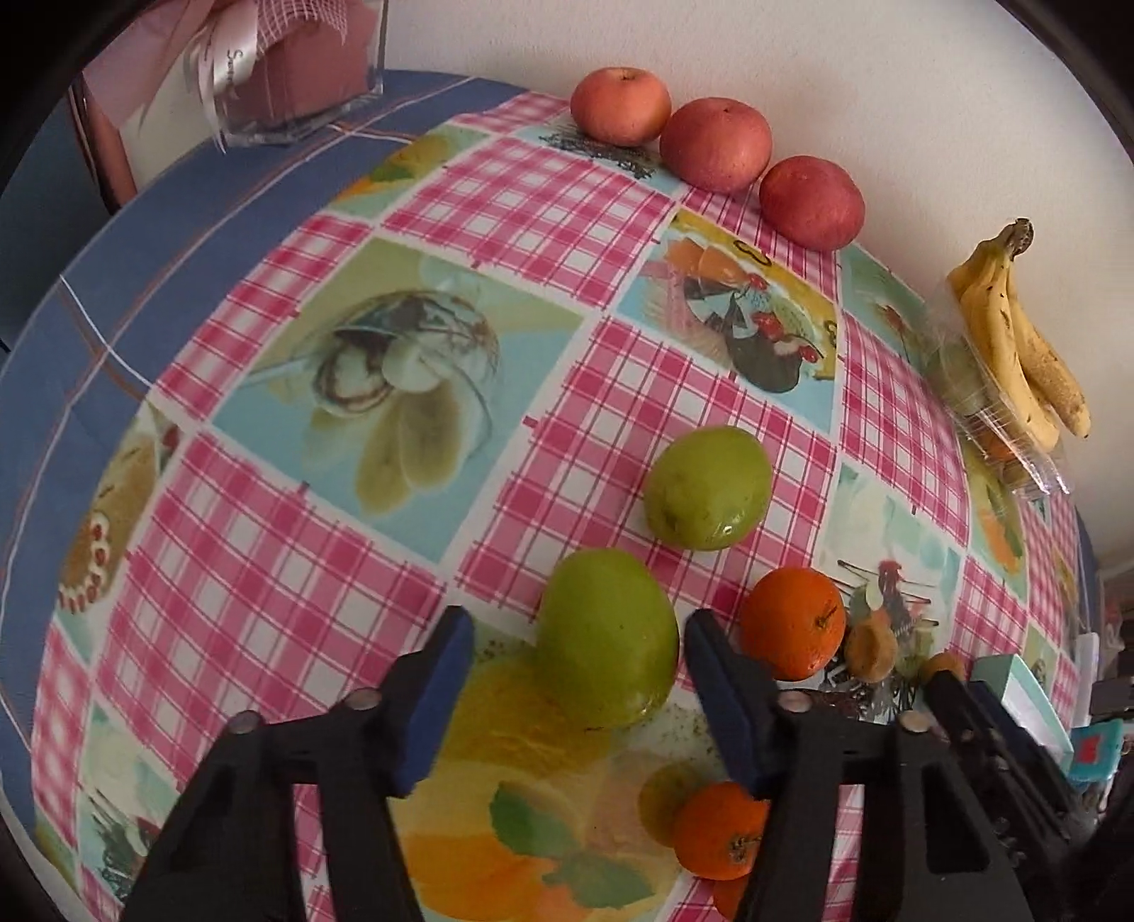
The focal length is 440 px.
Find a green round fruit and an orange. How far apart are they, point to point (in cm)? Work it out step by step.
Green round fruit: pixel (608, 625), depth ≈ 10.1 cm
Orange: pixel (793, 615), depth ≈ 11.8 cm
Difference across the image ≈ 5.9 cm
Depth difference = 11.8 - 10.1 = 1.7 cm
Straight-line distance = sqrt(difference across the image^2 + depth difference^2) = sqrt(5.9^2 + 1.7^2) = 6.1 cm
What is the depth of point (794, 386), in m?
0.179
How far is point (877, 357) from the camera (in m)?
0.209
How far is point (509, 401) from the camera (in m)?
0.151
